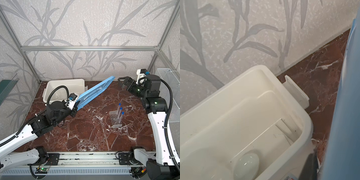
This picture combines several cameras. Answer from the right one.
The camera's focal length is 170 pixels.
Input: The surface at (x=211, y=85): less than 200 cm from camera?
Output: Yes.
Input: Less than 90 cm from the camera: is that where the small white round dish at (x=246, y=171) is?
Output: Yes.
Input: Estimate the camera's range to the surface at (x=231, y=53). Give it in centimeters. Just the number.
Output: 60.7
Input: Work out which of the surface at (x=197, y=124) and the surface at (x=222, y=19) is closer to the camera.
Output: surface at (x=197, y=124)
